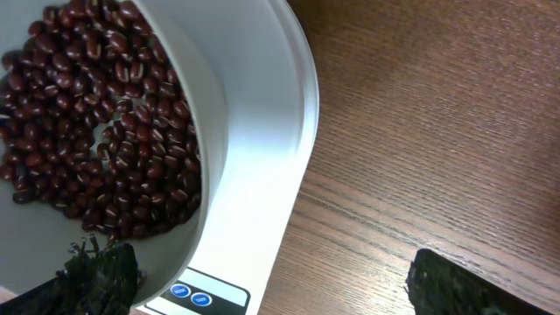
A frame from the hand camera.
The end effector points straight at the white scale near column 246, row 31 after shifting 0 inches left and 3 inches up.
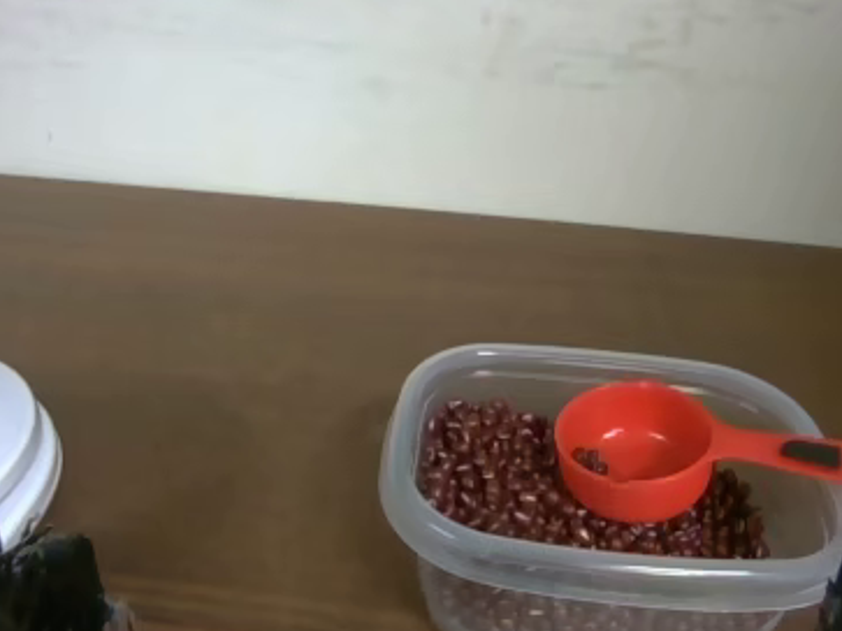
The end effector points straight at the container near column 543, row 604 after shifting 1 inch right and 5 inches down.
